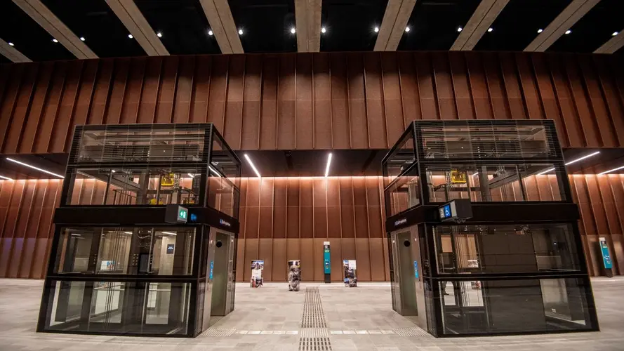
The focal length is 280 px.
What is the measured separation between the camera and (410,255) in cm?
819

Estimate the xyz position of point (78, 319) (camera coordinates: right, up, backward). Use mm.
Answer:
(-5444, -3359, -6465)

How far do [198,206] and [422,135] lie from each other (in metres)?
5.71

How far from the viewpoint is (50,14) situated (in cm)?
1181

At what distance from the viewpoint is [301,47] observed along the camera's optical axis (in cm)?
1409

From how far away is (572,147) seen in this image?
1309 cm

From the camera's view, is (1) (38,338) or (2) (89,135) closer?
(1) (38,338)

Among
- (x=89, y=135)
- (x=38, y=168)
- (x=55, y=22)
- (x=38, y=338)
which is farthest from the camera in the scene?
(x=38, y=168)

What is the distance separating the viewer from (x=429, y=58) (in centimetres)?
1427

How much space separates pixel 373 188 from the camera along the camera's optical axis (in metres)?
16.8

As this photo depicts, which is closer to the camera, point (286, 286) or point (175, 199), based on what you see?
point (175, 199)

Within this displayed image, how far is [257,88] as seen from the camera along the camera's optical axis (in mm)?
13891

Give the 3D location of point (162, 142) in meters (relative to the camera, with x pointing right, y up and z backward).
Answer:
(-3.90, 0.87, -7.24)

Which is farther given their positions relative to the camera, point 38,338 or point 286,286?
point 286,286

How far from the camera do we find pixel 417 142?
22.7ft

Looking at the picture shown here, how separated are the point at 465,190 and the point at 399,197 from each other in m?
2.08

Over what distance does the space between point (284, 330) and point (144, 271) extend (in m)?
3.47

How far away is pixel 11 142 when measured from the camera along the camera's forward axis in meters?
13.8

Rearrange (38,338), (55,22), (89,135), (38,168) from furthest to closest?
(38,168) > (55,22) > (89,135) > (38,338)

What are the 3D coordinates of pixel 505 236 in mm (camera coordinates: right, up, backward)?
(4545, -1424, -6512)

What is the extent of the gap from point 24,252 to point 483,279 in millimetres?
23736

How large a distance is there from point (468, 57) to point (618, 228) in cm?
1388

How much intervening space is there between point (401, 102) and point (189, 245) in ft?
37.6
